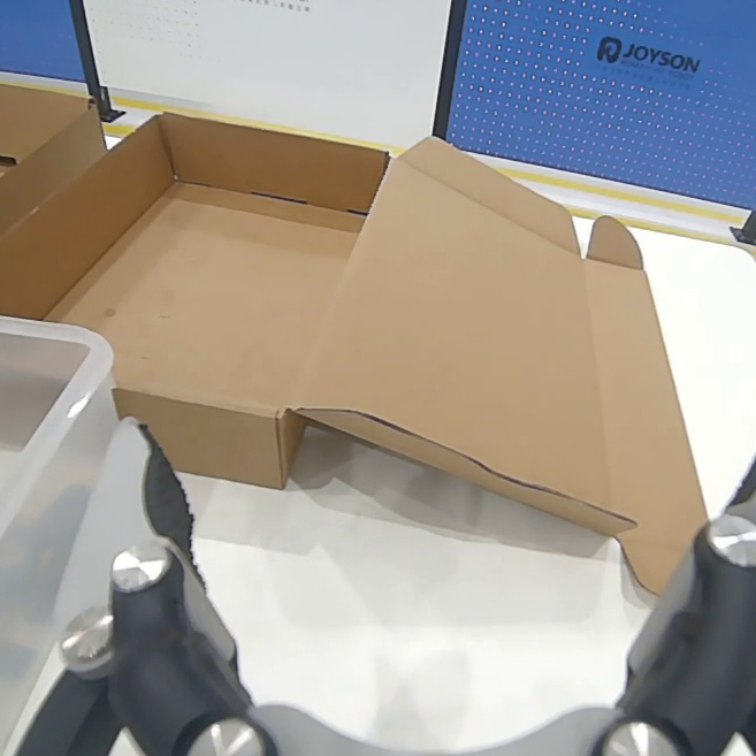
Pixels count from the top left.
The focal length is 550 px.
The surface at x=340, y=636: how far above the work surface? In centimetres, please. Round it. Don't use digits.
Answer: Zero centimetres.
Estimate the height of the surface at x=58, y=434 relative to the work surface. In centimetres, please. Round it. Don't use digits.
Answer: Nine centimetres.
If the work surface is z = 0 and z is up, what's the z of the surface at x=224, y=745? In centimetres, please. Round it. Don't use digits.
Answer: Twenty-one centimetres.
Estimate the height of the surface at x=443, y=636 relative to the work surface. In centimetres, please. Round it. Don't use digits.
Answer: Zero centimetres.
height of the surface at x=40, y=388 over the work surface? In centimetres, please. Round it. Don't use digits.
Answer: Six centimetres.
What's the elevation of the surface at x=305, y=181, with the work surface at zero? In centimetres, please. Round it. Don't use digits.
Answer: Three centimetres.
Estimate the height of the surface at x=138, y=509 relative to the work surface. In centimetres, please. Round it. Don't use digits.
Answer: Nineteen centimetres.
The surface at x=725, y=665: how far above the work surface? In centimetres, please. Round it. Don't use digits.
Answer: Twenty-one centimetres.
